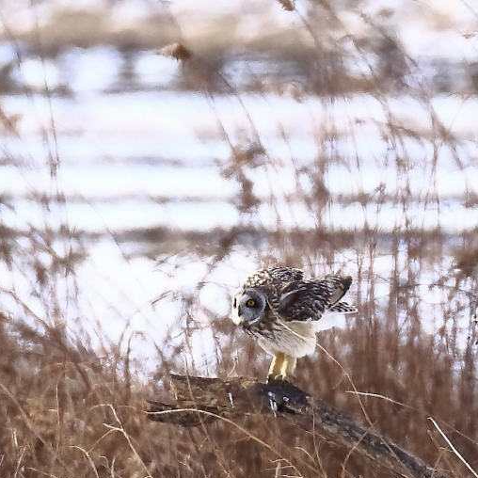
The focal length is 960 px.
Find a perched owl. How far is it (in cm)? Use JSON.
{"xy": [289, 312], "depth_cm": 270.3}
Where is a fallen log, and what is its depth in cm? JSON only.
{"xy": [310, 420], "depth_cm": 261.7}
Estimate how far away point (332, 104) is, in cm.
310.8
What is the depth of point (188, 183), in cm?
312.5
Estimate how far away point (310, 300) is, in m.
2.72
